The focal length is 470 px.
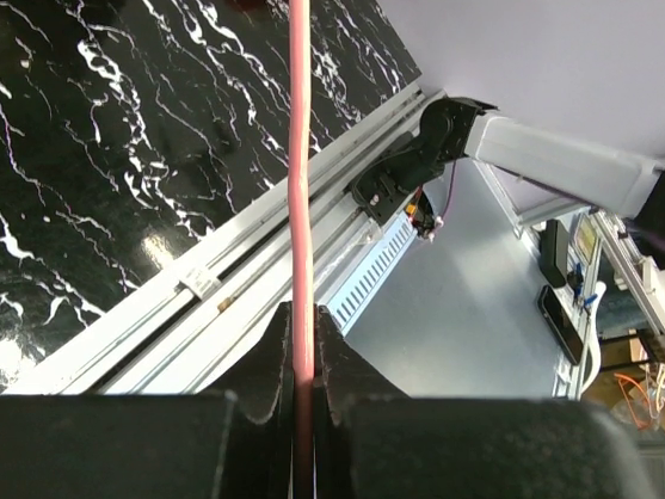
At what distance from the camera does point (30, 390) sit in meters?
0.294

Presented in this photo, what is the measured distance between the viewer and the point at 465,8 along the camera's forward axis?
0.786 meters

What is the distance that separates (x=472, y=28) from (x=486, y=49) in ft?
0.143

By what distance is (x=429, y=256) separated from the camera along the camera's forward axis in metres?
0.662

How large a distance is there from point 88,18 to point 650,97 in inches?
30.66

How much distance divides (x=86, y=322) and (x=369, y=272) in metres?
0.323

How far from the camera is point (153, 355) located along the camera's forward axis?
0.355m

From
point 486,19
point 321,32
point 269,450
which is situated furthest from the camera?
point 486,19

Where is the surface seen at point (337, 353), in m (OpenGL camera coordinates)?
(0.001, -0.022, -0.099)

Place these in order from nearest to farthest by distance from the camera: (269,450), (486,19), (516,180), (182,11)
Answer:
(269,450) → (182,11) → (486,19) → (516,180)

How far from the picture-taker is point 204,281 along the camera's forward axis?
411mm

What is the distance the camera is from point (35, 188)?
0.336m

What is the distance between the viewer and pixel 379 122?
2.275 ft

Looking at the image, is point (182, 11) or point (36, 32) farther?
point (182, 11)

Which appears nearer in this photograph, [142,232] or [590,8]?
[142,232]

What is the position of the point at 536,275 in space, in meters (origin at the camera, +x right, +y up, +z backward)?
(0.385, -0.049, -0.891)

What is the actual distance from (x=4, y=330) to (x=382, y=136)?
53.7 cm

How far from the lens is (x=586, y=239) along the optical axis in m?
1.143

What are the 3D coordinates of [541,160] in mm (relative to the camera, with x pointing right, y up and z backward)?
(222, 95, -504)

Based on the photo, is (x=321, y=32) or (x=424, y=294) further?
(x=321, y=32)

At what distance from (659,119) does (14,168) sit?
86.2 centimetres

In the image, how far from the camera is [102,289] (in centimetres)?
34.5

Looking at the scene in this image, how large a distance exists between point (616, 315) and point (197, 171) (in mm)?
1341
